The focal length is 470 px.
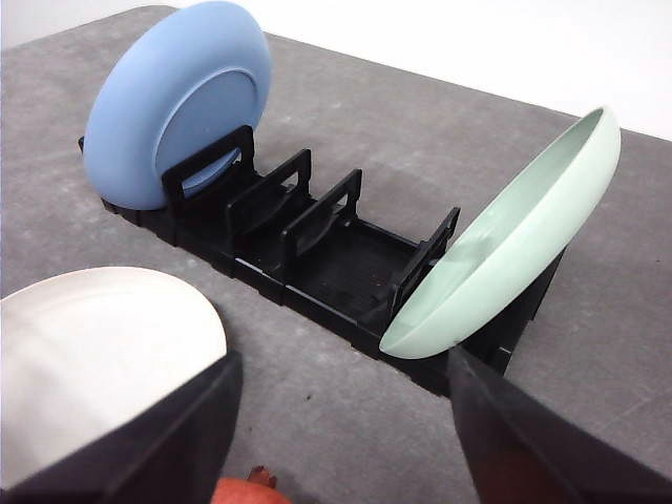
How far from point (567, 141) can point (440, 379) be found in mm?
181

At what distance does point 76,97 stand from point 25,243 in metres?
0.30

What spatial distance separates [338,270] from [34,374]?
0.786 feet

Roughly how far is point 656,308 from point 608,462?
0.39 m

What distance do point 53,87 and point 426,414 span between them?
2.189 feet

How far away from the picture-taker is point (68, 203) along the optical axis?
0.48 m

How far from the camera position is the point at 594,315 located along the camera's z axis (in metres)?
0.39

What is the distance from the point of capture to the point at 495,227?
14.58 inches

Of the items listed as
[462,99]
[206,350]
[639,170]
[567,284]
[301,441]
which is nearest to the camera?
[301,441]

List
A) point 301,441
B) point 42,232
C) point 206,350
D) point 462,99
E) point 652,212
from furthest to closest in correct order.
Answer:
point 462,99 → point 652,212 → point 42,232 → point 206,350 → point 301,441

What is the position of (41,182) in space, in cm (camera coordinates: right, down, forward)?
(-32.1, -7.2, 50.4)

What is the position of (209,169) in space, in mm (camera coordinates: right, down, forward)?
(-129, -77, 452)

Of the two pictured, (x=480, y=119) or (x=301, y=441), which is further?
(x=480, y=119)

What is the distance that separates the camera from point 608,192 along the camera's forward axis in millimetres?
514

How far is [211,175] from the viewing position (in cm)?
45.8

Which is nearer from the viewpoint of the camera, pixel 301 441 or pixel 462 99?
pixel 301 441

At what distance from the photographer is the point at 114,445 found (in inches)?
3.09

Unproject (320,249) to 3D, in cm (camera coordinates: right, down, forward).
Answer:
(-2.2, -0.1, 42.9)

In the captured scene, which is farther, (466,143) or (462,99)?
(462,99)

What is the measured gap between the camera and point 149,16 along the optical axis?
0.89m

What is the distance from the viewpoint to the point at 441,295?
36.4cm

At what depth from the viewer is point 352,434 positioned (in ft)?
1.03

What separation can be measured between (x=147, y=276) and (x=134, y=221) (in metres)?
0.10
